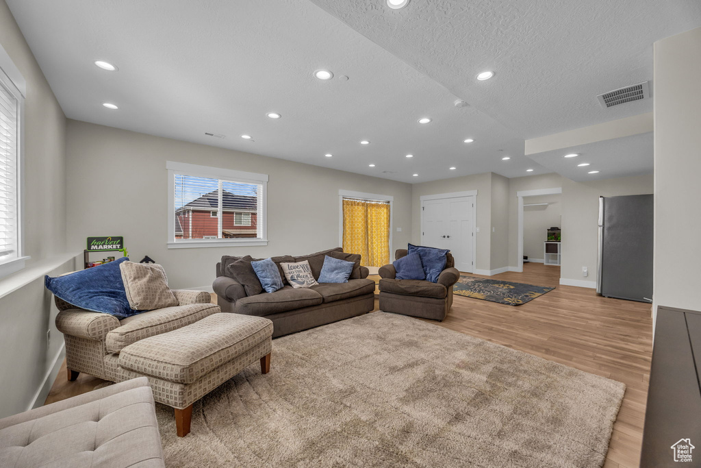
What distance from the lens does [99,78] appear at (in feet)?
9.04

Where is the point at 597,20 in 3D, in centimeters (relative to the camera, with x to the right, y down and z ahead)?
(150, -129, 175)

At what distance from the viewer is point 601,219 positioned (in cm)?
493

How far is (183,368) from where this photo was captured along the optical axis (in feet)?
4.99

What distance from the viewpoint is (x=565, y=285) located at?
594cm

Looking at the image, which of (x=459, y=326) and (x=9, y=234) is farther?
(x=459, y=326)

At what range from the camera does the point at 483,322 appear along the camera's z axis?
139 inches

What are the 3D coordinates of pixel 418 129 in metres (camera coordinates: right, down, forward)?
(0.95, -1.47, 4.04)

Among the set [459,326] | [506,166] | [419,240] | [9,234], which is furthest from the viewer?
[419,240]

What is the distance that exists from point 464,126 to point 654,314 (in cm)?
278

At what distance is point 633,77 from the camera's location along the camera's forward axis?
2.40 metres

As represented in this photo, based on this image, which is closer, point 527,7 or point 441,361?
point 527,7

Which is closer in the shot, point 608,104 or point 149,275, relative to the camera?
point 149,275

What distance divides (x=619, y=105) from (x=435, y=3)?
2.61 metres

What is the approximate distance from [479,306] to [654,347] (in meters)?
3.51

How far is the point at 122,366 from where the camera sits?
1681mm

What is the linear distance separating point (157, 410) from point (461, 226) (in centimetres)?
714

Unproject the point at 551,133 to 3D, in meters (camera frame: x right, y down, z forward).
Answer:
(2.62, -1.31, 3.76)

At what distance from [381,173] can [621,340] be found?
5316 millimetres

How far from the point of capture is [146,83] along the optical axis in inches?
111

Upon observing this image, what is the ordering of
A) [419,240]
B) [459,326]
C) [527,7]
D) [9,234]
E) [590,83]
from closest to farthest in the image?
[527,7]
[9,234]
[590,83]
[459,326]
[419,240]

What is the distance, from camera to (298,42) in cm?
221

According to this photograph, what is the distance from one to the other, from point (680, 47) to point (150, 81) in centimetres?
421
